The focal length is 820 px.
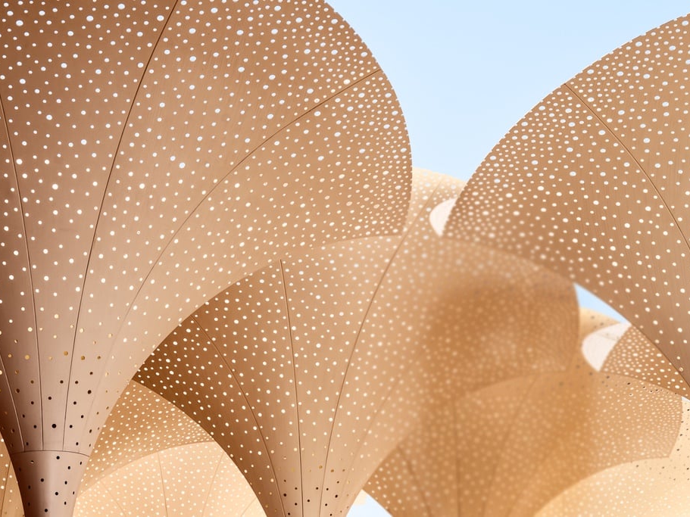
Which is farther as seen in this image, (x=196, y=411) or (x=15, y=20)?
(x=196, y=411)

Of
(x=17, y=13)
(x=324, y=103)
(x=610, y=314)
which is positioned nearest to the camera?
(x=17, y=13)

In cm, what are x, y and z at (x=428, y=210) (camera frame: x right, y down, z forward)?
(135, -77, 1336)

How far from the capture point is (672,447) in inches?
683

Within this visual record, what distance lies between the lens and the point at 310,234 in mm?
10283

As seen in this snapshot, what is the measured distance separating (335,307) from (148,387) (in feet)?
10.6

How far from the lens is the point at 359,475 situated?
12913 millimetres

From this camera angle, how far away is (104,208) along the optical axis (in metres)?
8.42

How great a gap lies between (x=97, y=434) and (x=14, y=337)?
50.5 inches

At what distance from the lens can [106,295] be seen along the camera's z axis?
334 inches

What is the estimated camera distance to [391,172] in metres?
10.3

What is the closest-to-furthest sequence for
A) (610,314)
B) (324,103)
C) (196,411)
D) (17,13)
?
(17,13), (324,103), (196,411), (610,314)

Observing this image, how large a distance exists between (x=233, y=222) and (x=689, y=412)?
38.5 feet

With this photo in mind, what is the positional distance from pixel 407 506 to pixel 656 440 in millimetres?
5364

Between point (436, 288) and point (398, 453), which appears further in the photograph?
point (398, 453)

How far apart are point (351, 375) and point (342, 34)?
5.83 meters

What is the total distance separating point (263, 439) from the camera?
1221 centimetres

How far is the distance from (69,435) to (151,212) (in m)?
2.40

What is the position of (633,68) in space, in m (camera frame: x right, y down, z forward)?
(3.13, -2.07, 8.94)

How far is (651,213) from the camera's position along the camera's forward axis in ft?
32.2

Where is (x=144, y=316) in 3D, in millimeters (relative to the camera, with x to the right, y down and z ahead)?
(-2157, 627, 8866)

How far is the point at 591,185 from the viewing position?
10131 millimetres

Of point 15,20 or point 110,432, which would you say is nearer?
point 15,20
